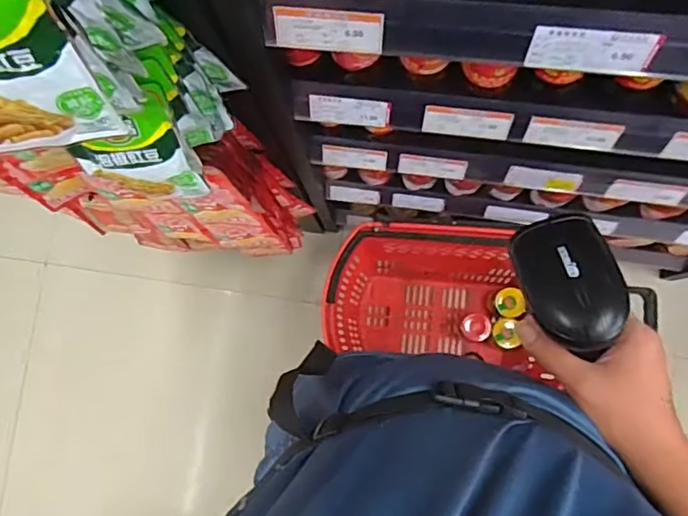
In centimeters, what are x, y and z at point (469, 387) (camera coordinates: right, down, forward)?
(8.3, 8.7, 37.0)

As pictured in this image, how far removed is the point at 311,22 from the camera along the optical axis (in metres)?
0.49

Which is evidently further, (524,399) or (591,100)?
(591,100)

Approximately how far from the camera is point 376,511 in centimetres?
24.2

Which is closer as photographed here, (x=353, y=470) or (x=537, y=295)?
(x=353, y=470)

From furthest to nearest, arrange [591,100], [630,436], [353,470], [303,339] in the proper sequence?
[303,339], [591,100], [630,436], [353,470]

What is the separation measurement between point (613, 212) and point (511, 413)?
0.74 m

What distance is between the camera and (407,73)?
0.62 metres

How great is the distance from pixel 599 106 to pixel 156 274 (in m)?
1.36

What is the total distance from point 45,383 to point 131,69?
1.23 meters

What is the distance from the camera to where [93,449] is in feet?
4.73

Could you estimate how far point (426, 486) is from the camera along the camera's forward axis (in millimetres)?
265

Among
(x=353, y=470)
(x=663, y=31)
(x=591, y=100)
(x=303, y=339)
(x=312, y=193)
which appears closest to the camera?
(x=353, y=470)

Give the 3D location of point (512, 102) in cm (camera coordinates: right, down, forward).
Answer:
(18.0, -16.7, 61.9)

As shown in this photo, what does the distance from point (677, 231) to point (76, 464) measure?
147.9 centimetres

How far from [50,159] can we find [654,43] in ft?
1.86

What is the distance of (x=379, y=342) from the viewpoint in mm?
1284

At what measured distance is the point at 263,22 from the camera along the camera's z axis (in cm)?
49.1

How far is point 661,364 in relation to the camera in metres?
0.39

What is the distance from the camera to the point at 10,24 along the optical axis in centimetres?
29.5

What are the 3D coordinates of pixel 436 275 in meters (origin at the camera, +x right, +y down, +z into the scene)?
(0.205, 0.042, 1.255)

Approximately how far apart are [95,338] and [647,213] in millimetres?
1331

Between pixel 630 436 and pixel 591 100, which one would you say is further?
pixel 591 100
